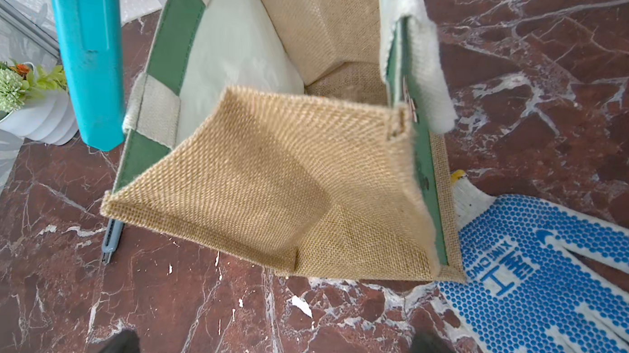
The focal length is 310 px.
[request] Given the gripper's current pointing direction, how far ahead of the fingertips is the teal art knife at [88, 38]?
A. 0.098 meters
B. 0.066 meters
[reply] A.
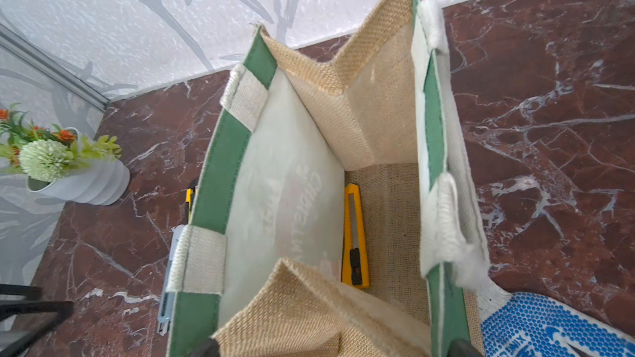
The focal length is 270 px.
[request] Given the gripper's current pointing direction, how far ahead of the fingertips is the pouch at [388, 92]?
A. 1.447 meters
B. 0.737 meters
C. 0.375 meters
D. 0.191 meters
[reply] D.
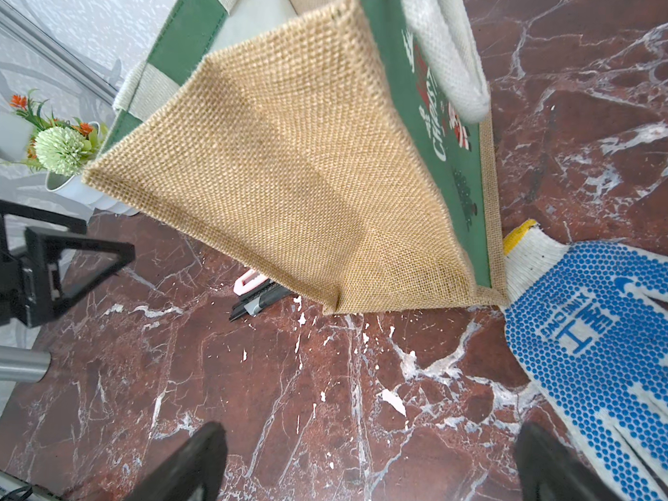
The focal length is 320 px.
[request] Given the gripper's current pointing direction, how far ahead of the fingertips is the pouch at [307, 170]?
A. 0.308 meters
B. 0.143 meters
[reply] B.
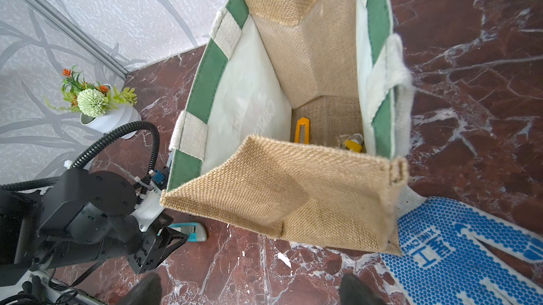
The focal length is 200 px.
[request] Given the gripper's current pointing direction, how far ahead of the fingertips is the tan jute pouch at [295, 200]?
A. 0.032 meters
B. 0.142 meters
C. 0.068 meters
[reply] B.
